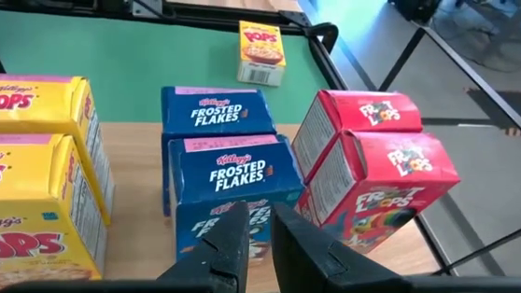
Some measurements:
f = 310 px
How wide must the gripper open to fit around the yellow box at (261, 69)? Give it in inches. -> The yellow box at (261, 69) measures 2.8 inches across.
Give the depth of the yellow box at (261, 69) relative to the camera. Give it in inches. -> Relative to the camera, the yellow box at (261, 69) sits at a depth of 18.4 inches.
